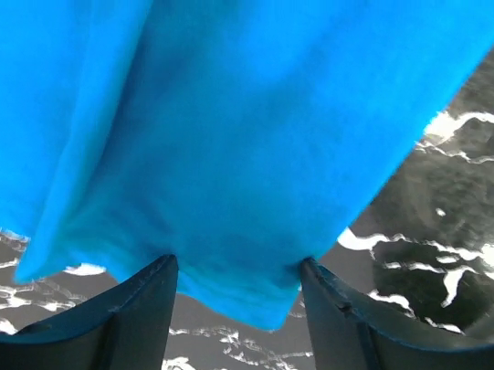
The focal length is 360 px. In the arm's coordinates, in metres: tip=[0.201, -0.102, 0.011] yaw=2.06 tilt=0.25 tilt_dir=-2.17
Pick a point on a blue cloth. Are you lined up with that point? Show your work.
Blue cloth: at (215, 132)
Spot straight below the gripper: (238, 268)
Offset right in the image ≈ -0.009 m
Offset up in the image ≈ 0.058 m
Image right, in the arm's axes = (cos(yaw), sin(yaw)) = (cos(2.06), sin(2.06)) = (-0.470, 0.883)
Image up, in the arm's axes = (-sin(yaw), cos(yaw)) = (-0.883, -0.470)
Move = offset right × image right + offset up × image up = -0.009 × (-0.470, 0.883) + 0.058 × (-0.883, -0.470) = (-0.047, -0.035) m
Target = tip + move = (0.201, -0.102) + (-0.047, -0.035) = (0.154, -0.137) m
Length of the move = √((-0.047)² + (-0.035)²) = 0.059 m
Lined up (within 0.02 m)? 0.059 ≥ 0.02, so no
